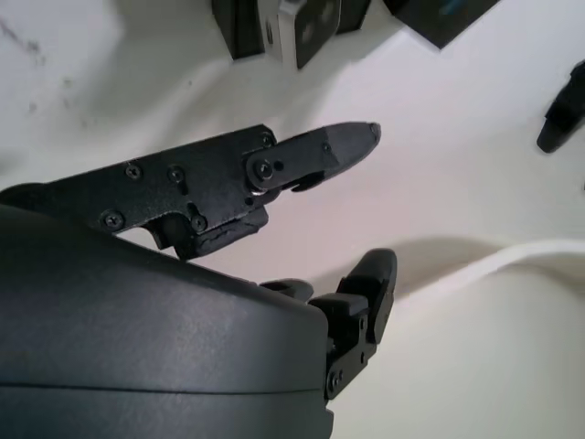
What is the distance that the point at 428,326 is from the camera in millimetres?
924

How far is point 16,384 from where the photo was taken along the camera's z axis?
0.04m

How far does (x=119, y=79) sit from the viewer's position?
23.4cm

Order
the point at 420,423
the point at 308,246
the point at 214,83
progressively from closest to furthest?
the point at 214,83
the point at 420,423
the point at 308,246

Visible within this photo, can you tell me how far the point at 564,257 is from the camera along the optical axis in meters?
0.89

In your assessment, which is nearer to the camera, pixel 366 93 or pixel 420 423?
pixel 366 93

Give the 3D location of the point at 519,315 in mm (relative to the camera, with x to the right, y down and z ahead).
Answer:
(584, 251, 947)

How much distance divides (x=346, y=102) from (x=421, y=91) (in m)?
0.12

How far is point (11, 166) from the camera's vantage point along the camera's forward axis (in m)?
0.26

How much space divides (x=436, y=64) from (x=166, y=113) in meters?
0.30

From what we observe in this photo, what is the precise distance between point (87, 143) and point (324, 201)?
571 mm

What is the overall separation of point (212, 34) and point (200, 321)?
0.22m

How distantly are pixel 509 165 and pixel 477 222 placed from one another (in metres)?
0.20

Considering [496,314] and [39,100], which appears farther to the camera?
[496,314]

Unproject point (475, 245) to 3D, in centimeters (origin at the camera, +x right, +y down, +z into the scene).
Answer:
(52.8, 7.5, 107.4)

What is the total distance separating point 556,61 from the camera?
56.5cm

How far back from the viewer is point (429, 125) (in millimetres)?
598

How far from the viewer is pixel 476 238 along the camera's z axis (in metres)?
1.07

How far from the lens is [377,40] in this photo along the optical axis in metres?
0.32

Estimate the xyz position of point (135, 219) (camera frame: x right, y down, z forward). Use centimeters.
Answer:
(-3.4, 0.0, 7.5)

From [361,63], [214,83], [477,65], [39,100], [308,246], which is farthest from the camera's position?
[308,246]

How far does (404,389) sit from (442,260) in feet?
1.33

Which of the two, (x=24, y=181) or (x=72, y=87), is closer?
(x=72, y=87)
